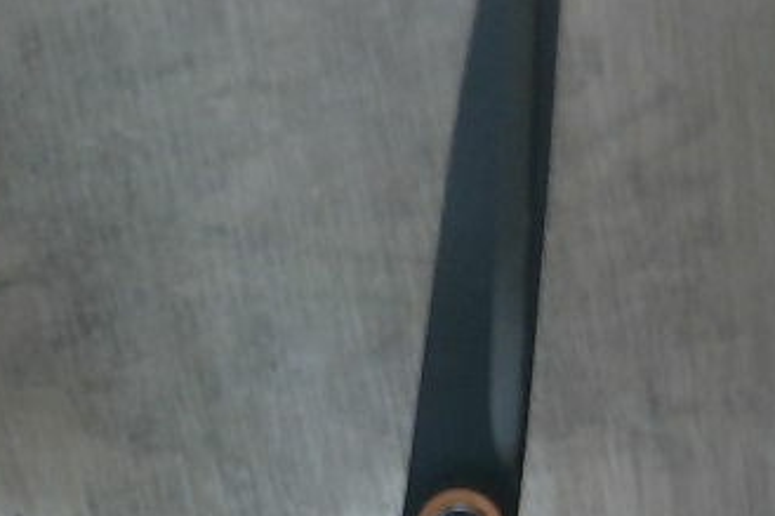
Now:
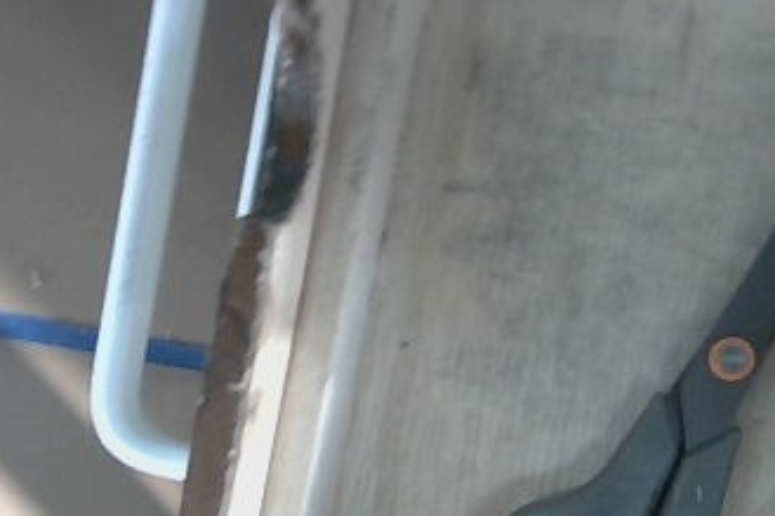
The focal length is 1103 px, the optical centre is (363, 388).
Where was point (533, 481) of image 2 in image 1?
out of view
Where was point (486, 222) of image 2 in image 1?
[47, 319]
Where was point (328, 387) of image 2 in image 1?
out of view
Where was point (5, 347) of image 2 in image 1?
out of view
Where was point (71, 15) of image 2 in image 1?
out of view
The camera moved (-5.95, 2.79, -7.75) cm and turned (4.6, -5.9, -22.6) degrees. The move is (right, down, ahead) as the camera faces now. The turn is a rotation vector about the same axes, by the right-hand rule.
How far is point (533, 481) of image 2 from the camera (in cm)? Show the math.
Same point in image 1: out of view, so can't triangulate
Estimated depth ≈ 27.3 cm
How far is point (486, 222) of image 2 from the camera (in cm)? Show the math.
Same point in image 1: (47, 319)
Lens distortion: small
Corrected for the turn = (47, 319) rotated by (-4.6, 5.9, 22.6) degrees = (197, 315)
Shift in x = 197 − 486 = -289 px
Pixels from centre = 197 − 363 = -166 px
Depth = (focal length × move right − pixels from centre × move ahead) ÷ shift = (1103 × (-5.95) − (-166) × (-7.75)) ÷ (-289) = (-6562.85 − 1286.5) ÷ (-289) = -7849.35 ÷ (-289) = 27.2 cm
